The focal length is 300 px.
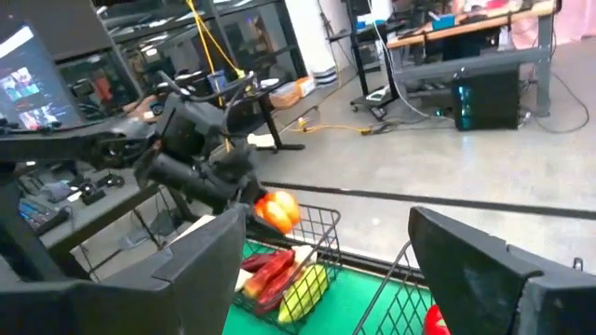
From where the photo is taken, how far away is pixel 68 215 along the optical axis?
0.95 metres

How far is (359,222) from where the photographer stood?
2.15 m

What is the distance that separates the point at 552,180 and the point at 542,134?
67.2 cm

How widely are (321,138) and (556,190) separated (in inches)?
96.35

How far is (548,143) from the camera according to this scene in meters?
2.20

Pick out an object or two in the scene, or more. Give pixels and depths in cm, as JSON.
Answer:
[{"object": "monitor", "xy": [38, 79], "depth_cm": 87.1}]

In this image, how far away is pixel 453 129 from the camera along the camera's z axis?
2.88 meters

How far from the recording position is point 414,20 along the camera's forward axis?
339.9cm

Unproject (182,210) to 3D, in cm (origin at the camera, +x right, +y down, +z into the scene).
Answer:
(-115.2, 40.8, 288.6)

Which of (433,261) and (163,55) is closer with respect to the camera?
(433,261)

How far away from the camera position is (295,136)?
13.719 feet

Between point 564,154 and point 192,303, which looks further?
point 564,154

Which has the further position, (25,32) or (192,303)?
(25,32)

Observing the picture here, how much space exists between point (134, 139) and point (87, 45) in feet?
11.99

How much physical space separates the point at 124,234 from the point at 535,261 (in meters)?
3.37

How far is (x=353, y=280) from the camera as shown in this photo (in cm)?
57.6

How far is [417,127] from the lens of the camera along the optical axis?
318.4 centimetres

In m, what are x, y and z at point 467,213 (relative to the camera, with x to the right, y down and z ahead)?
(1.017, 0.281, 1.859)
